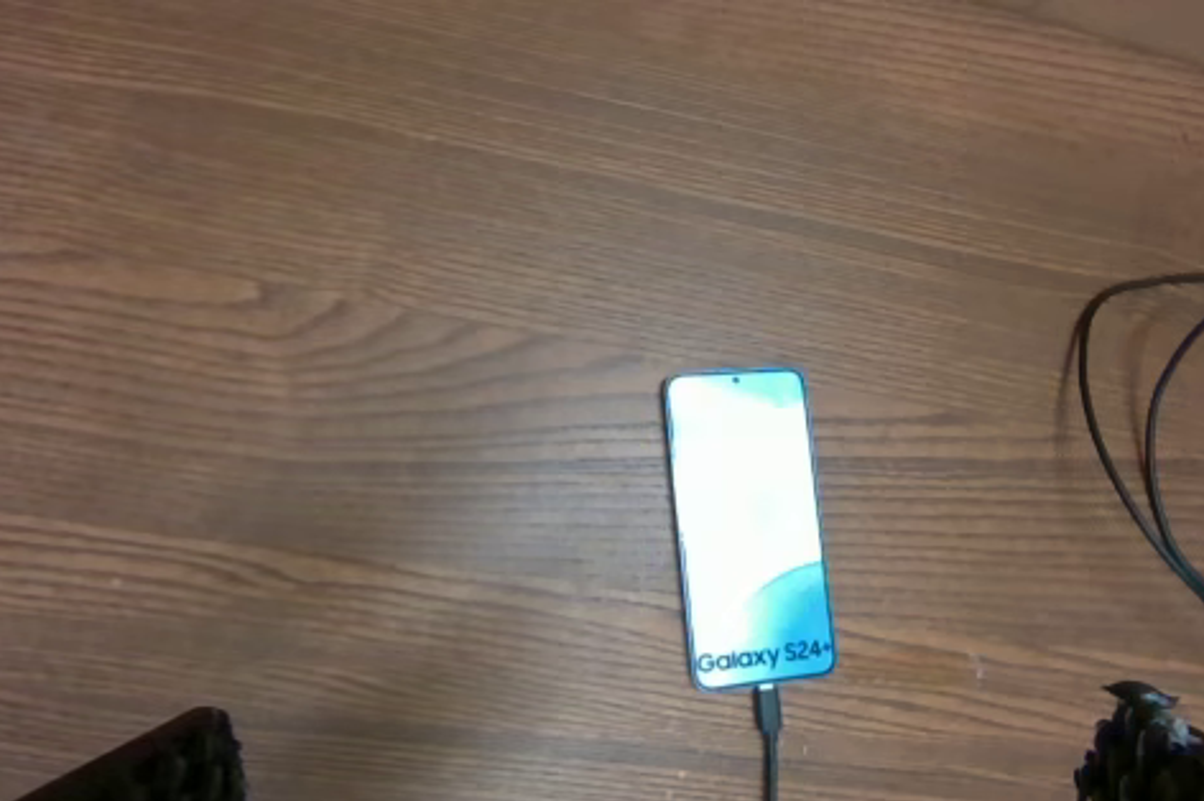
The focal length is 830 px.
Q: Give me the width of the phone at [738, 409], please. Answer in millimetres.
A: Around 76 millimetres across.
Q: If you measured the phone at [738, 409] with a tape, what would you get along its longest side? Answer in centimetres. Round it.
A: Approximately 16 centimetres.
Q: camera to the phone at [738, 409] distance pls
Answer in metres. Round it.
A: Somewhere near 0.42 metres.
